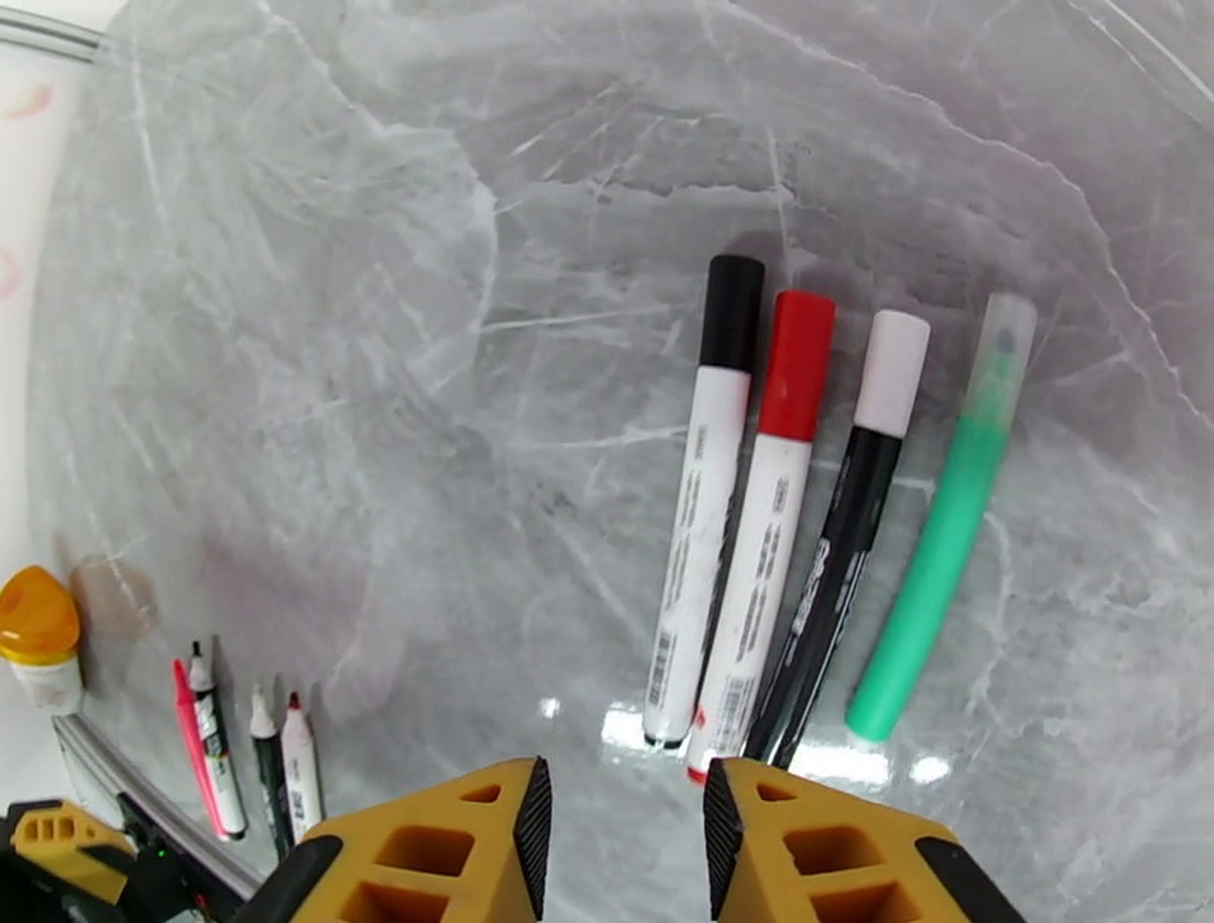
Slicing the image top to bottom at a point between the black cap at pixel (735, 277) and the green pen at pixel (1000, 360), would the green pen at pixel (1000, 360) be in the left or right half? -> Right.
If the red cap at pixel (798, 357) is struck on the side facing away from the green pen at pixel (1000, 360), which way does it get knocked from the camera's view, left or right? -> Right.
